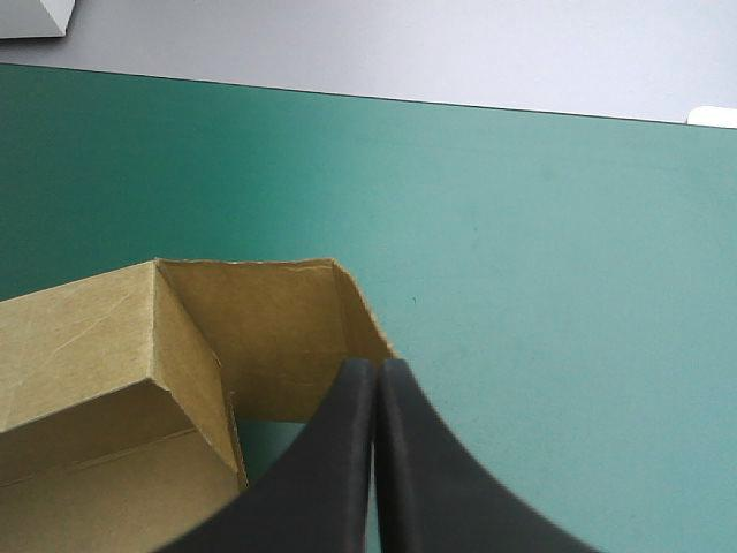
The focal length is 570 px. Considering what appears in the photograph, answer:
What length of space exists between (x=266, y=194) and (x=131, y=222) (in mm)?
126

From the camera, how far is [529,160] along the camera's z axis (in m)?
0.537

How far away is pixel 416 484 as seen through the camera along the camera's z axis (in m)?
0.074

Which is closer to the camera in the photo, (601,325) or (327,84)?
(601,325)

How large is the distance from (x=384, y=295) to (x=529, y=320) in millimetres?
122

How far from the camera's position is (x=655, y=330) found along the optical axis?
0.461 m

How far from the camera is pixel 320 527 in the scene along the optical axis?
0.208 ft

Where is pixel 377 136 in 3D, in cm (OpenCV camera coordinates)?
(1.0, -11.1, 55.8)

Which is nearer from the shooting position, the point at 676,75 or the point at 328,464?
the point at 328,464

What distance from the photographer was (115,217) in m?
0.532

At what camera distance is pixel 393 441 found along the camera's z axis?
0.087 m

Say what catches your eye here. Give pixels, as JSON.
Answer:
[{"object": "box", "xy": [266, 324]}]

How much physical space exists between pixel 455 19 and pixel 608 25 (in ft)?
0.607

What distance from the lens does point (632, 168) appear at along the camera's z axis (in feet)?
1.729

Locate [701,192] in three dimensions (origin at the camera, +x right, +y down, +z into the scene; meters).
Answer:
(0.298, -0.051, 0.512)

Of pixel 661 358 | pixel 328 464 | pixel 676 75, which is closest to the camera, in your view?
pixel 328 464

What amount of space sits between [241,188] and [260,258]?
0.079 meters

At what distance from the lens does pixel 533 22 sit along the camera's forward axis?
2.319ft
